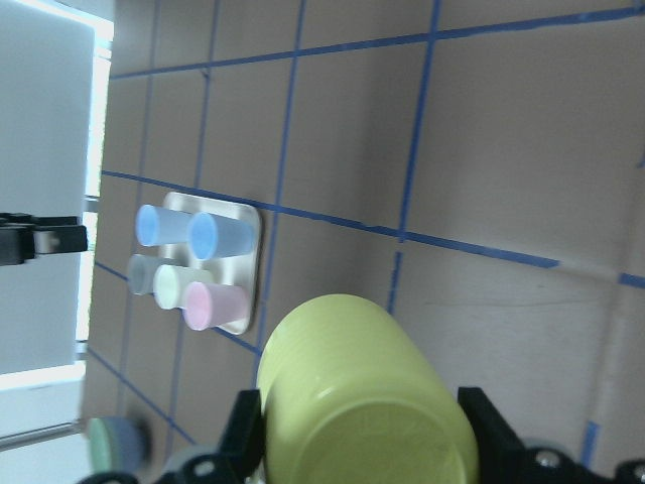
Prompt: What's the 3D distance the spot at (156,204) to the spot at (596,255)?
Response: 848 mm

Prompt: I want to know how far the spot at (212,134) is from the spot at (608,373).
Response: 718 mm

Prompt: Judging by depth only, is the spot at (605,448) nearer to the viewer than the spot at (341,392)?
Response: Nope

